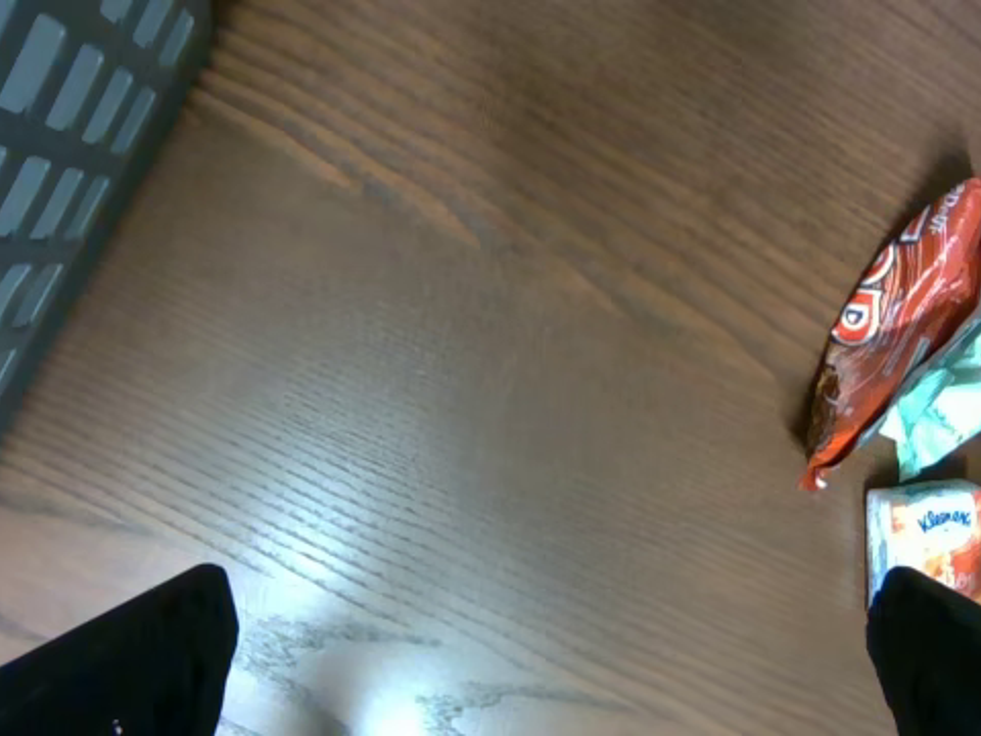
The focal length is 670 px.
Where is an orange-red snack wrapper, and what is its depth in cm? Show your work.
Location: (924, 287)
Endpoints: (852, 295), (922, 360)
Apparent size = √((922 − 852)² + (360 − 295)²) = 96 px
True size ≈ 4.6 cm
Distance = focal length × true size ÷ apparent size = 670 × 4.6 ÷ 96 = 32.1 cm
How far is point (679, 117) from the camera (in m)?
0.32
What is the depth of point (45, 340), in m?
0.29
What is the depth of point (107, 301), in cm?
29.4
